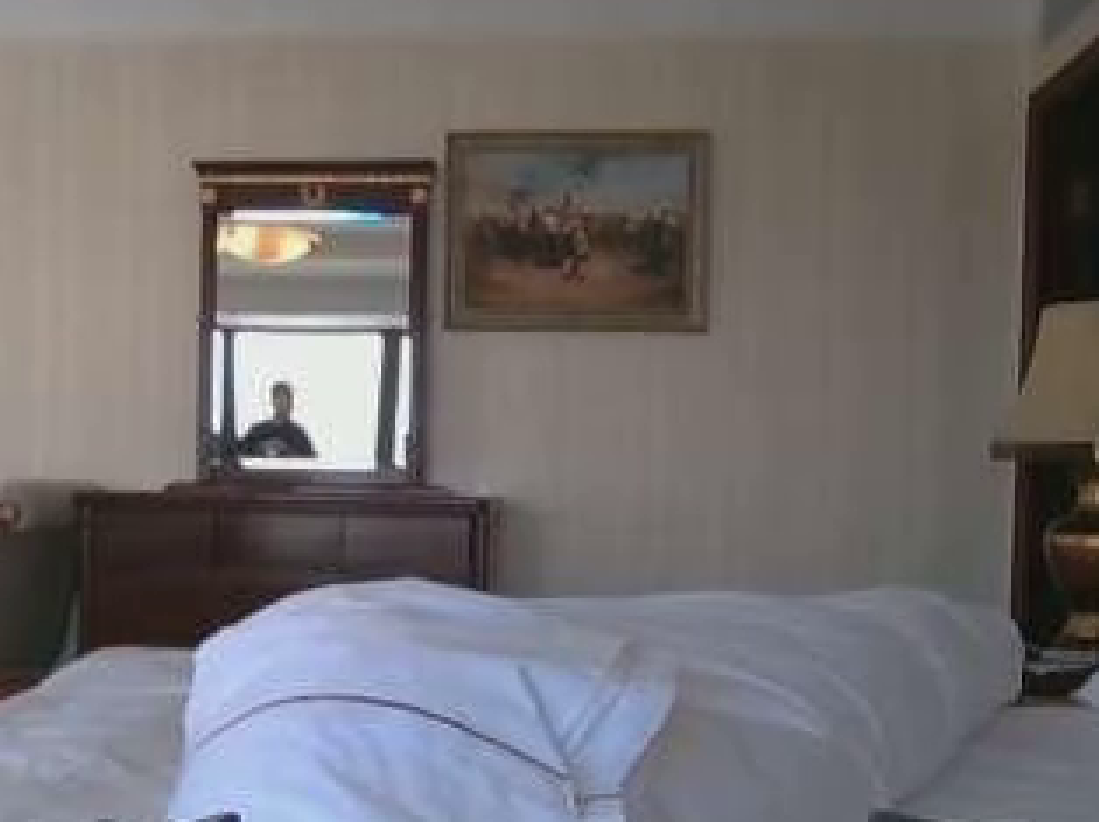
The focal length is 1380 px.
Query: Find the depth of the dark dresser.
Result: roughly 3.86 meters
Query: Can you estimate how wide the framed painting actually is?
Result: roughly 0.78 meters
Query: Measure the framed painting at (572, 229) to the dark dresser at (176, 561), straight line.
Result: roughly 1.56 meters
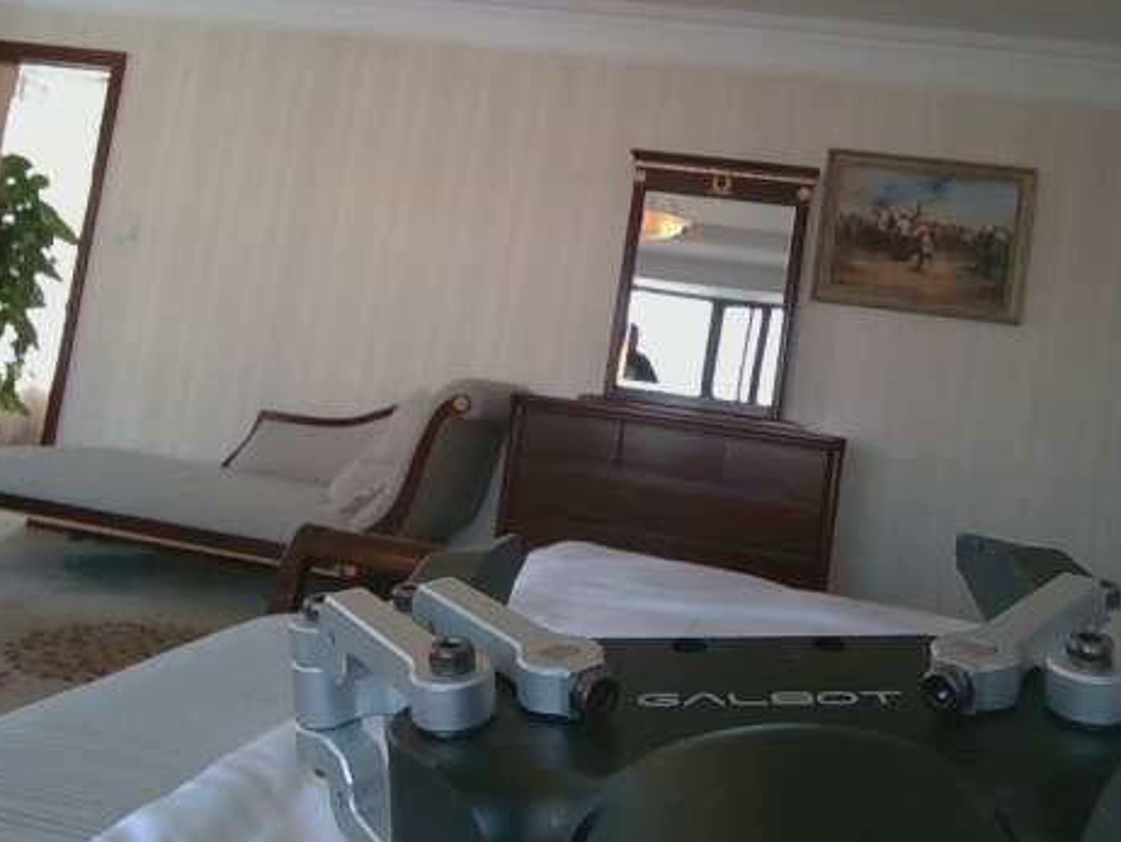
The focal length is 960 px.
Query: Find the depth of the chaise at (401, 469).
Result: roughly 3.13 meters
Query: Measure the plant at (23, 226) to the dark dresser at (666, 481), straight line.
Result: roughly 3.51 meters
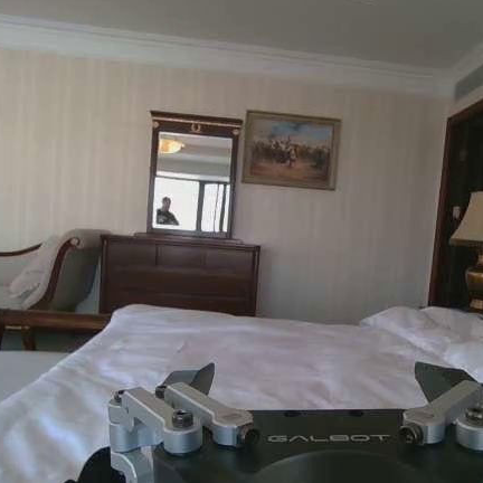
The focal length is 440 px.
Query: Find the depth of the dark dresser.
Result: roughly 3.29 meters
Query: Measure the white sheet at (12, 455) to the dark dresser at (189, 273), straight line.
Result: roughly 2.66 meters
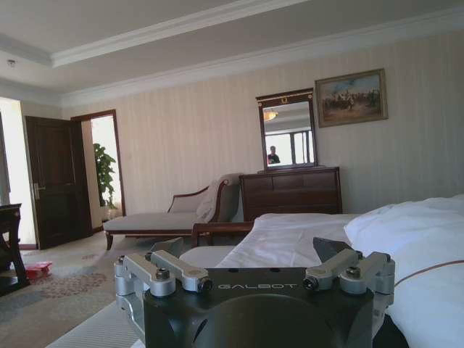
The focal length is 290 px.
Query: Find the depth of the plant.
Result: roughly 5.10 meters
Query: Measure the white sheet at (279, 242) to the framed painting at (353, 98), straight line.
Result: roughly 2.90 meters
